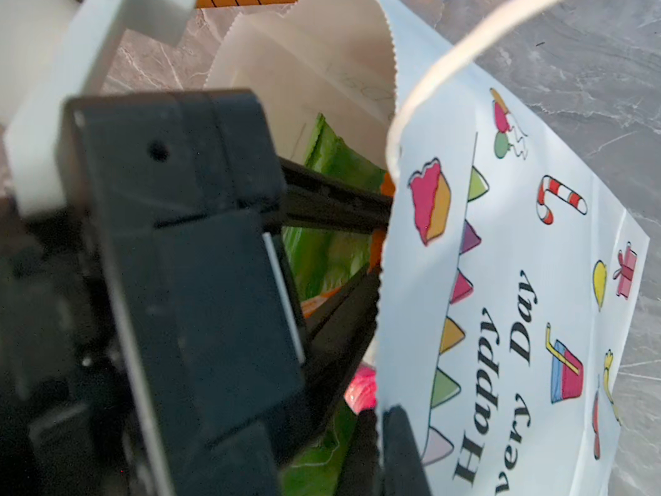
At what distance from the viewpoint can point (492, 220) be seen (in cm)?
14.0

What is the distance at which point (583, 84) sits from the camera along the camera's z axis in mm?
400

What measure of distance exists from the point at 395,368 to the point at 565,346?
4.51 inches

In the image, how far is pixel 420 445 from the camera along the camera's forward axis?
105 mm

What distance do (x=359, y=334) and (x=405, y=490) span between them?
50mm

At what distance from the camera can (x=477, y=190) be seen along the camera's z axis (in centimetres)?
13.1

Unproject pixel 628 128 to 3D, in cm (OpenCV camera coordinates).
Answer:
(29.6, -11.0, 37.4)

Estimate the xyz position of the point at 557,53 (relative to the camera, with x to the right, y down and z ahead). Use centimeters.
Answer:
(25.2, -20.1, 41.9)

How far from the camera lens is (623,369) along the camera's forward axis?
32.3 centimetres

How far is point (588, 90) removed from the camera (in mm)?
396

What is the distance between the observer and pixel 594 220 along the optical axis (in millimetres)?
195

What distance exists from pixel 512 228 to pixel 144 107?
0.428 ft

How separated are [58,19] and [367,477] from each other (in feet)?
0.403

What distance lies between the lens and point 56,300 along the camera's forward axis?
0.076 meters

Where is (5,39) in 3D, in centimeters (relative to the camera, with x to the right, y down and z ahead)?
(-8.0, -4.9, 11.0)

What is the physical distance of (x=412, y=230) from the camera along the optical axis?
0.102 m
